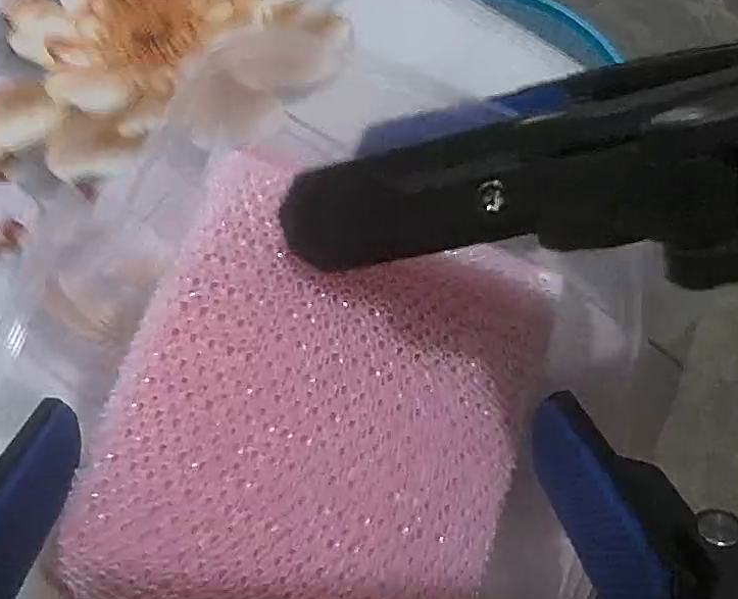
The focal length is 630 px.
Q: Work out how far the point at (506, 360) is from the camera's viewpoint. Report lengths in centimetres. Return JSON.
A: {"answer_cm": 12.6}
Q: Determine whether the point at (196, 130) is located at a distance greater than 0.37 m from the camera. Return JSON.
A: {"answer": false}
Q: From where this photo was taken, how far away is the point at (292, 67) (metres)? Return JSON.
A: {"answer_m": 0.188}
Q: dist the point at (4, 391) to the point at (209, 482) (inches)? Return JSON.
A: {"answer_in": 2.8}
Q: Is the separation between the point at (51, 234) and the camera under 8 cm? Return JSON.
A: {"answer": false}
